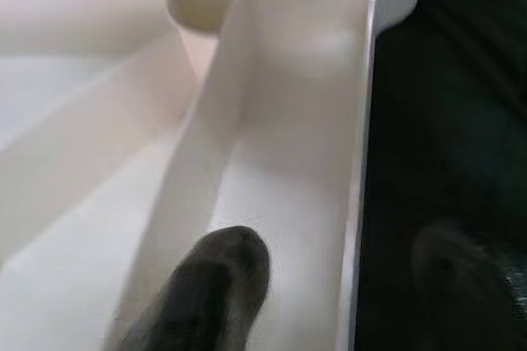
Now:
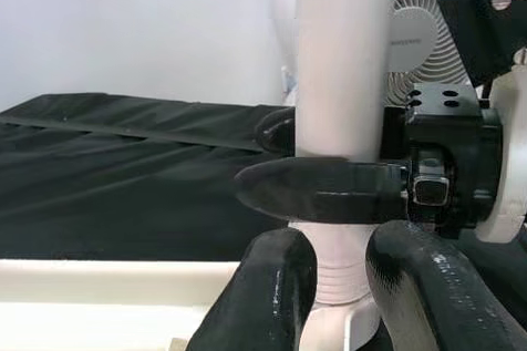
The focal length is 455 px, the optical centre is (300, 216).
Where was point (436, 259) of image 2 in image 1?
on the gripper
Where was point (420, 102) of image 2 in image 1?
out of view
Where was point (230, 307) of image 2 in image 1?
on the gripper
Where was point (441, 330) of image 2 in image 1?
on the gripper
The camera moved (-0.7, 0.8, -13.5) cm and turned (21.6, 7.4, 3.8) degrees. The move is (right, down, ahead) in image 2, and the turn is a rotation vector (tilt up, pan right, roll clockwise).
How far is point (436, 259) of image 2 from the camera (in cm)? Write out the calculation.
Match in image 1: it moves with the camera, so can't triangulate
Estimated depth ≈ 7.5 cm
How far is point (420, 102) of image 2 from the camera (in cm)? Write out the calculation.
Match in image 1: out of view, so can't triangulate
Estimated depth ≈ 17.0 cm
